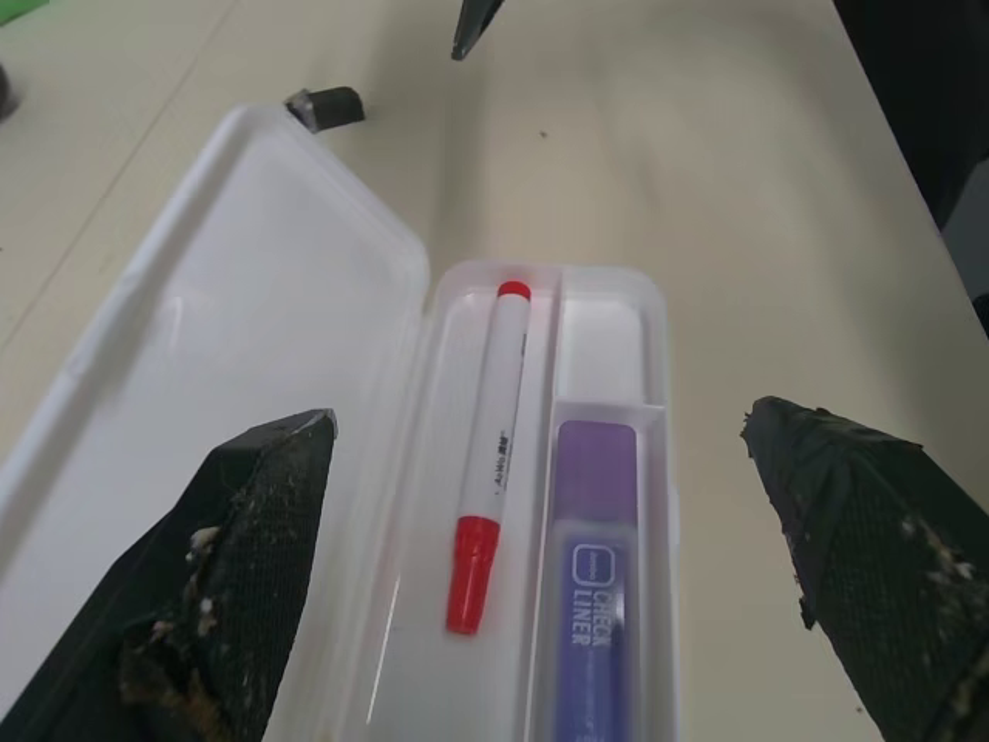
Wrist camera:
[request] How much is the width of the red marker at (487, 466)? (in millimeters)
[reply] Around 13 millimeters, I'd say.
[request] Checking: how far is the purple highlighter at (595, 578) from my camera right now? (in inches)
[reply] About 6.7 inches.
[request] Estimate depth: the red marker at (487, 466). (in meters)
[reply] 0.196 meters from the camera.
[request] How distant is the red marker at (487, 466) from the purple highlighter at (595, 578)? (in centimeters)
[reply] roughly 4.9 centimeters
